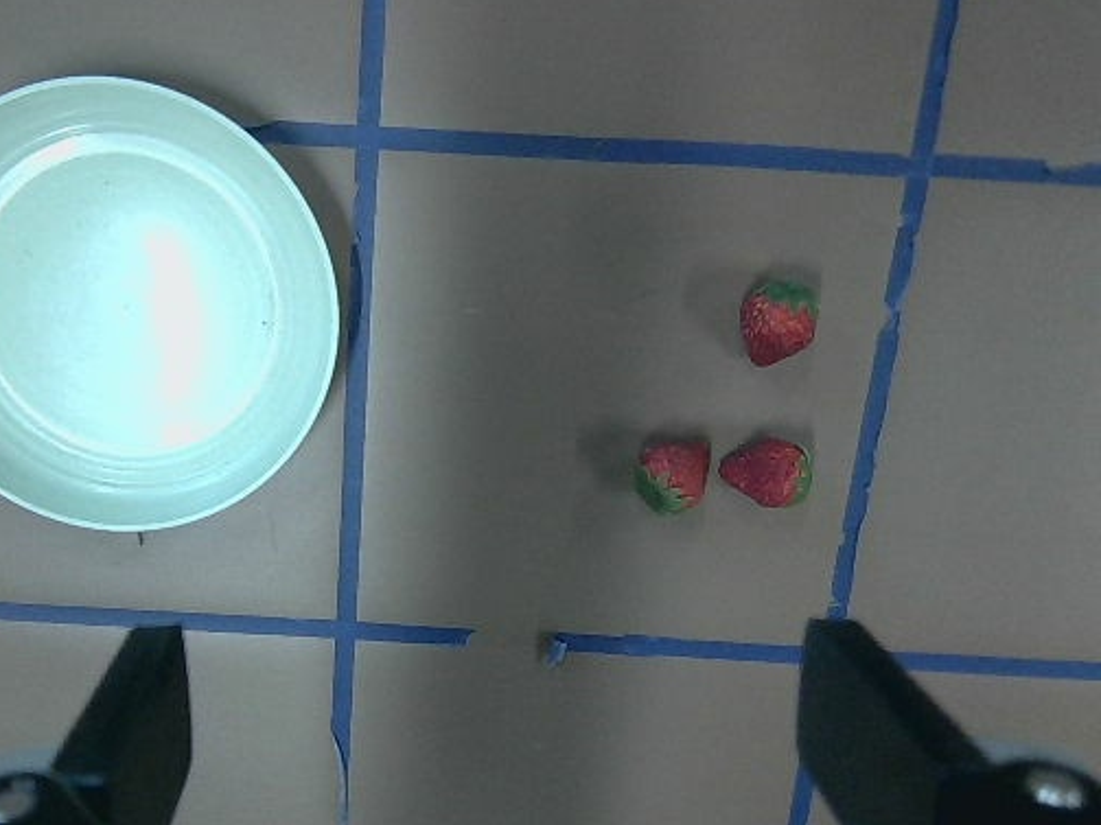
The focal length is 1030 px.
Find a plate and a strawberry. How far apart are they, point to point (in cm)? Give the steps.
Plate: pixel (110, 287), depth ≈ 45.4 cm
Strawberry: pixel (778, 309), depth ≈ 42.8 cm
Gap across the image ≈ 28.7 cm
Depth gap = 45.4 - 42.8 = 2.6 cm
Straight-line distance = sqrt(gap across the image^2 + depth gap^2) = sqrt(28.7^2 + 2.6^2) = 28.8 cm
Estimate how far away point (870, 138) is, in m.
0.434
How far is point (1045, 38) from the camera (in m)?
0.422
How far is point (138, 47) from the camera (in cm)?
43.1
